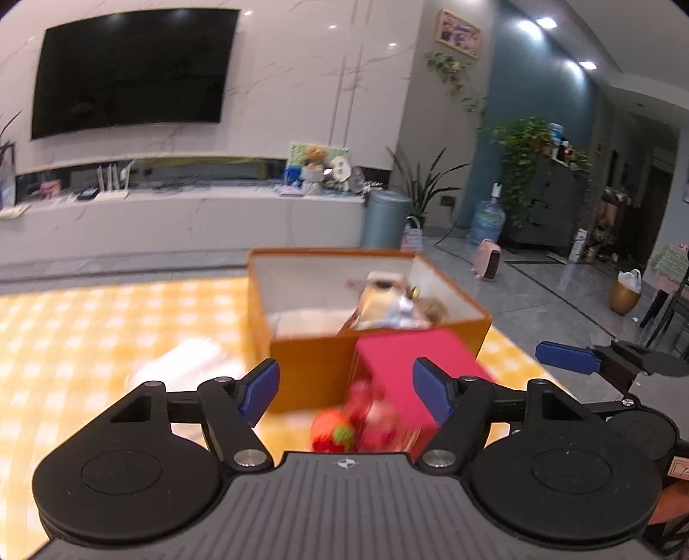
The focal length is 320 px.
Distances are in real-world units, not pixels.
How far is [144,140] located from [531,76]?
3070 mm

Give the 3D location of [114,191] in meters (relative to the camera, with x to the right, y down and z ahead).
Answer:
(-1.263, -0.517, 1.365)

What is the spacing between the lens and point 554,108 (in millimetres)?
2348

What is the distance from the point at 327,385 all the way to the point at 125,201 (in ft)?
5.047

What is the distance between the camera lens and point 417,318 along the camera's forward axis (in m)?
0.351

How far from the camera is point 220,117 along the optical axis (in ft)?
4.735

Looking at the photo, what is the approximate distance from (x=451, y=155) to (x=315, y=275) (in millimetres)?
2151

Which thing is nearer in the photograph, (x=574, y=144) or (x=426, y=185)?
(x=426, y=185)

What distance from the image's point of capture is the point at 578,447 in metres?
0.052

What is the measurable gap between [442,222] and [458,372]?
2.407 m

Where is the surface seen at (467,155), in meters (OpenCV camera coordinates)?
(0.956, -1.032, 2.262)

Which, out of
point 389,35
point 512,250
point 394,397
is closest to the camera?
point 394,397

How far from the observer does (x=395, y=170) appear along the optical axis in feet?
6.932

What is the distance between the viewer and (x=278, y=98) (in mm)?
1581

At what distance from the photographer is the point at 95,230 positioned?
1.276 metres

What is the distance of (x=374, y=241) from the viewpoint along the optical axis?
182.6cm

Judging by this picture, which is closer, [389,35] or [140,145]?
[140,145]

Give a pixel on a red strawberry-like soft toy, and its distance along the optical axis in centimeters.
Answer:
[345, 431], 29.2 centimeters
